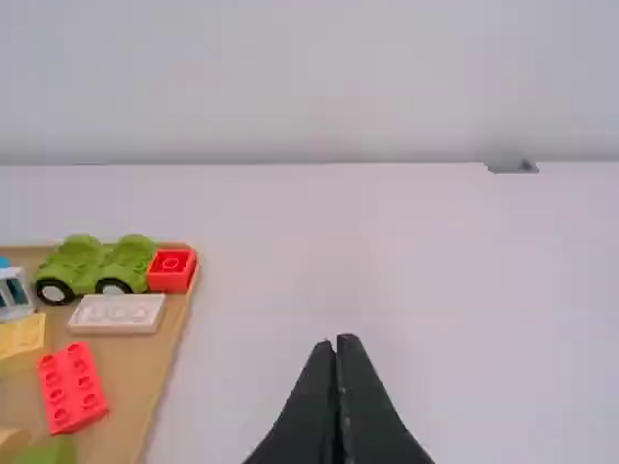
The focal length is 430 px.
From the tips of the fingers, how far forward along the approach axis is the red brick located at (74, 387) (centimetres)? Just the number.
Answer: 12.6
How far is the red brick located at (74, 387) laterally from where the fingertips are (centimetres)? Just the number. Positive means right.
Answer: -17.1
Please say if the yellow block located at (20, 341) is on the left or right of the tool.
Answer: left
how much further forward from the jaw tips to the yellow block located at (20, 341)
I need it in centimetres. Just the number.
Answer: 15.4
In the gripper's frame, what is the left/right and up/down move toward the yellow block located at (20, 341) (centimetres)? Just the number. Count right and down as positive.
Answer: [-22.1, 14.4]
